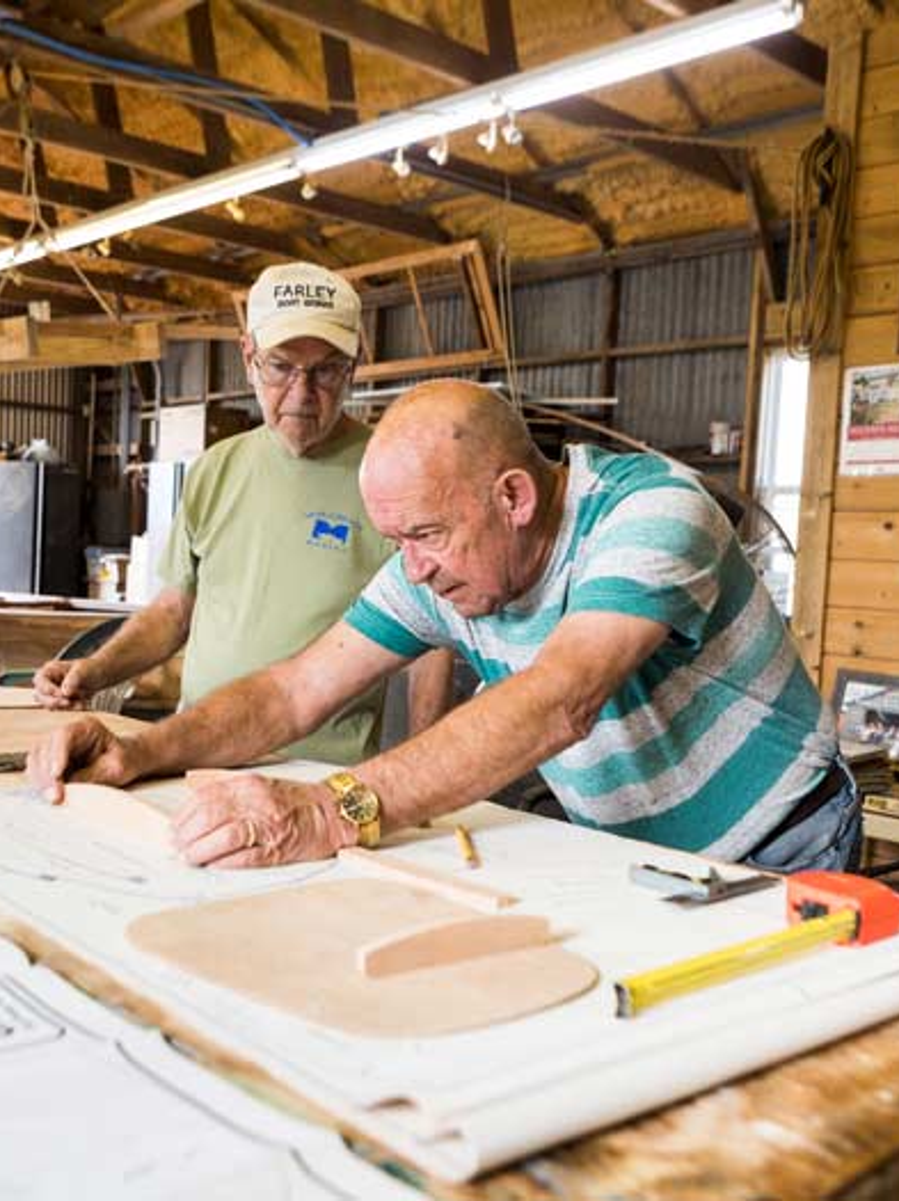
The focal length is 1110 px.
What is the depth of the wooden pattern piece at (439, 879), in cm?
102.6
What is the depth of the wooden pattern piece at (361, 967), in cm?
79.1
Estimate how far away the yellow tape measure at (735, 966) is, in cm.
76.9
